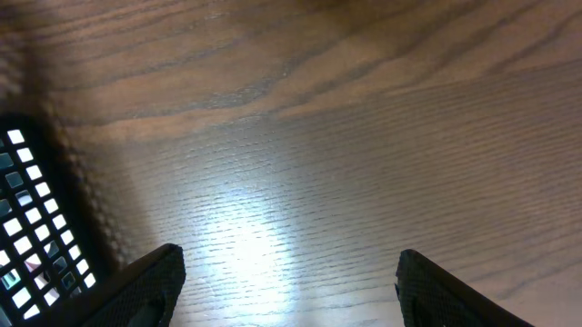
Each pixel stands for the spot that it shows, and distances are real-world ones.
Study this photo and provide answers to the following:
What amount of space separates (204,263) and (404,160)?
0.17 m

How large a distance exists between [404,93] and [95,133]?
0.22m

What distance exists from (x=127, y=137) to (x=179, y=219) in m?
0.07

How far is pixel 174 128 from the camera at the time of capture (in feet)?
0.68

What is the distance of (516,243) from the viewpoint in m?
0.22

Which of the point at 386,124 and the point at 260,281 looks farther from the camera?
the point at 260,281

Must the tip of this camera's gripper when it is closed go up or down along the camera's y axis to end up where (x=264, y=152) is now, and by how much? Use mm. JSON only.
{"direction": "up", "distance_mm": 42}

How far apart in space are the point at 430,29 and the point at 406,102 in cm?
4.7

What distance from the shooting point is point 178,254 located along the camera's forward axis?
0.319 ft

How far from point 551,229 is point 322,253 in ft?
0.57

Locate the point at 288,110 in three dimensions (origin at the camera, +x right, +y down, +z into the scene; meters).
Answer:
(0.000, -0.035, 0.201)

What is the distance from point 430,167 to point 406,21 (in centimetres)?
10.0

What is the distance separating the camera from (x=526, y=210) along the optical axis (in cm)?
21.6

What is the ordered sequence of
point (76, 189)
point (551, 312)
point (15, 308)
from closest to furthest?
point (15, 308), point (76, 189), point (551, 312)

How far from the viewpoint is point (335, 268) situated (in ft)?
0.77

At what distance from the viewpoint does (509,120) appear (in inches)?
7.84

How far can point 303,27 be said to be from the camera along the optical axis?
187mm

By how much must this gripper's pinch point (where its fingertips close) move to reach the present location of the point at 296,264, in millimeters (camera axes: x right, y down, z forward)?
(6, 46, 139)

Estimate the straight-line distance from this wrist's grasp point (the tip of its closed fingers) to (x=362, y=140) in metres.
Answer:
0.13

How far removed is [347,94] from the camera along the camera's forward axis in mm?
198

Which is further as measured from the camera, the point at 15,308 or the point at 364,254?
the point at 364,254

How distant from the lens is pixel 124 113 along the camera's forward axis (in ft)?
0.67

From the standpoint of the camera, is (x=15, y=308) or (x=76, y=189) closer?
(x=15, y=308)

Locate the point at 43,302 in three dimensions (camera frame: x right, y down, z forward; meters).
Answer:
(-0.143, 0.081, 0.170)

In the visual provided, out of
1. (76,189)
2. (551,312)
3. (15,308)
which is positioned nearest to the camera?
(15,308)

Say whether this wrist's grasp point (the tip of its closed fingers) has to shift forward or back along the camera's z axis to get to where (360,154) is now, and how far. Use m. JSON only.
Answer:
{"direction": "forward", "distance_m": 0.114}

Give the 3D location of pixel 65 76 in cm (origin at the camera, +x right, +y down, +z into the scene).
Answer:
(-15.1, -5.8, 19.9)
